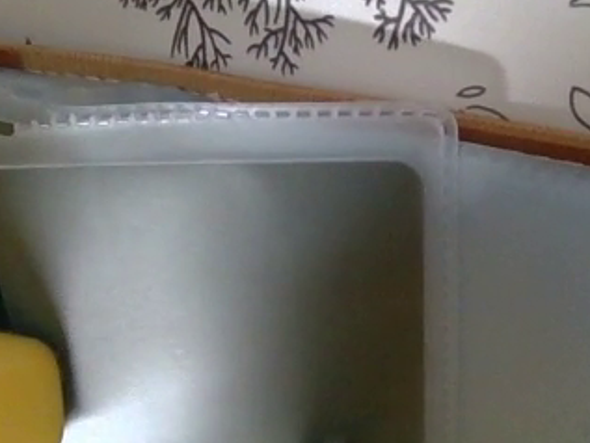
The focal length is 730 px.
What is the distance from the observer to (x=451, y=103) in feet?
0.252

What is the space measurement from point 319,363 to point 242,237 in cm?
1.8

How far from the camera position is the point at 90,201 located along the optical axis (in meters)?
0.085

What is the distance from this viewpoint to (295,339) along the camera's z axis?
8.4cm

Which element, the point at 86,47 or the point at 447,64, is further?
the point at 86,47

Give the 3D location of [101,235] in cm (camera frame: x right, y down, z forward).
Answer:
(-2.3, 0.2, 8.6)

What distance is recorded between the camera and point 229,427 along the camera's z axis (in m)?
0.092

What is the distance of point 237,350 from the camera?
8.7 centimetres

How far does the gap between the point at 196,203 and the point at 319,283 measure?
0.053ft

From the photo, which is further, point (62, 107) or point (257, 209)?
point (62, 107)

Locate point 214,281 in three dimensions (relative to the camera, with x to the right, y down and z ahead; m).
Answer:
(-0.009, 0.007, 0.084)

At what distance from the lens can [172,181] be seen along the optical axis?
81mm

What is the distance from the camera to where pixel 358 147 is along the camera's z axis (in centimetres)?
7.5

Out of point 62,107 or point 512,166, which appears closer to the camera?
point 512,166

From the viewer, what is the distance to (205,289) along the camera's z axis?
0.085 m

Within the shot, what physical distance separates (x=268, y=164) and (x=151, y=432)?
1.66 inches

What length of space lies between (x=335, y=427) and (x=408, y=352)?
0.014m

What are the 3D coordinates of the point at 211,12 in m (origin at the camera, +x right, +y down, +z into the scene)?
(-0.010, -0.025, 0.087)

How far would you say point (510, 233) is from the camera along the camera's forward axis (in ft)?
0.239

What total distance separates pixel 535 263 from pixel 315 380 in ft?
0.097

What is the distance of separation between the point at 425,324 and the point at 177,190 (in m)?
0.031
